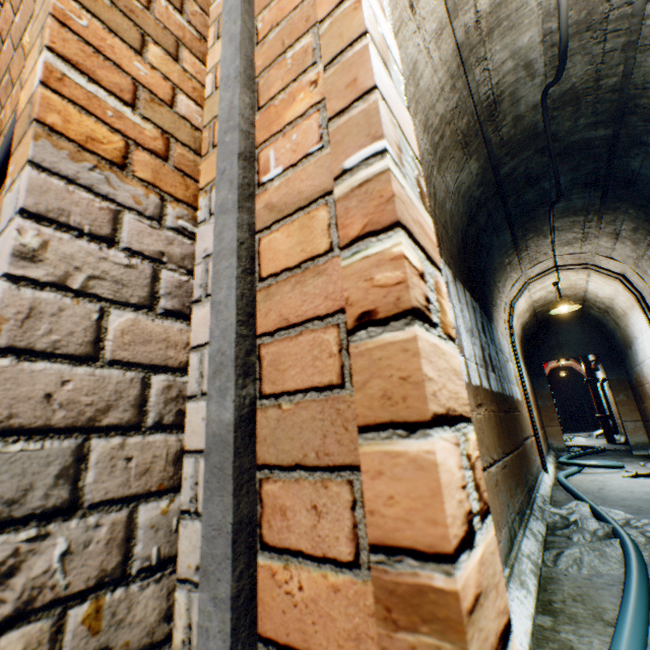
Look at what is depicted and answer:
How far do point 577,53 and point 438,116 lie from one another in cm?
96

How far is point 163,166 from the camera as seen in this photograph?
0.64 m

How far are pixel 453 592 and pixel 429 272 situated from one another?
349 millimetres

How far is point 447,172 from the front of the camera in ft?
7.97

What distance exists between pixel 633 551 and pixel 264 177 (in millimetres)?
2789

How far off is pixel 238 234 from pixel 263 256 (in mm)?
55

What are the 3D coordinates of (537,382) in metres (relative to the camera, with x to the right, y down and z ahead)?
(5.11, 1.38, 7.80)

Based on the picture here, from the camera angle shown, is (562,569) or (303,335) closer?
(303,335)

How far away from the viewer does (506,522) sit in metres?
1.90

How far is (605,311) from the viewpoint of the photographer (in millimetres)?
6211

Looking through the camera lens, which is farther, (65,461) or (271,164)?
(271,164)

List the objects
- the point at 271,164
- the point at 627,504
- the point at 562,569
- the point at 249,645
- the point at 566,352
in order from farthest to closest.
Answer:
the point at 566,352 > the point at 627,504 > the point at 562,569 > the point at 271,164 > the point at 249,645

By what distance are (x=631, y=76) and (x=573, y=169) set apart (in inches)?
39.2

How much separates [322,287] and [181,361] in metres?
0.30

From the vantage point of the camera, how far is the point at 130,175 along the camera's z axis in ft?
1.90

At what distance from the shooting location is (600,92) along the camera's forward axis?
90.3 inches

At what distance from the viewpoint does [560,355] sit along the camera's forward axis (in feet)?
25.1

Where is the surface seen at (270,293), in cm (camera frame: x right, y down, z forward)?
(-9, -5, 53)

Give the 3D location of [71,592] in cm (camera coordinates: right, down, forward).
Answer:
(-30, 32, 39)

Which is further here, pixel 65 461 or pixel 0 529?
pixel 65 461

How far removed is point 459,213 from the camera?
109 inches

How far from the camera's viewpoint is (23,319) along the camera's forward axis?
0.41 meters

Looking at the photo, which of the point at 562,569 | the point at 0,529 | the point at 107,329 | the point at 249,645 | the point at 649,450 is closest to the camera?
the point at 0,529
